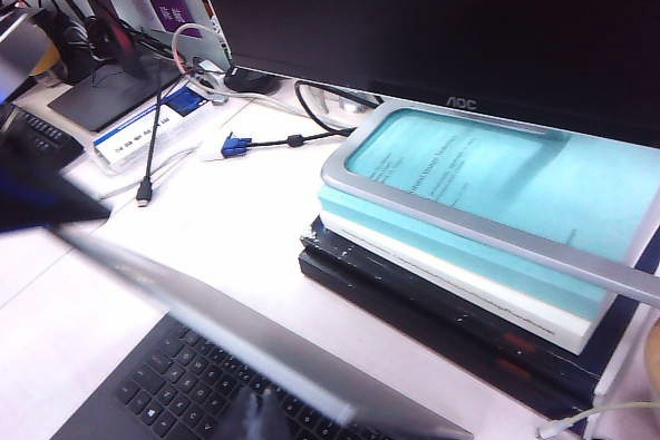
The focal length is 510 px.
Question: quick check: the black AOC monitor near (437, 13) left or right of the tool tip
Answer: Right, I think.

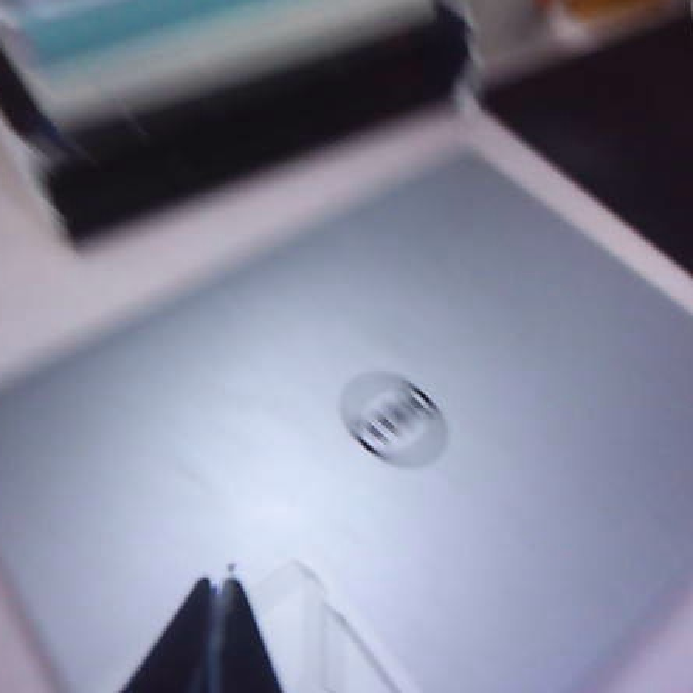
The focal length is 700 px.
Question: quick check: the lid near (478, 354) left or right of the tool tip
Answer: Right, I think.

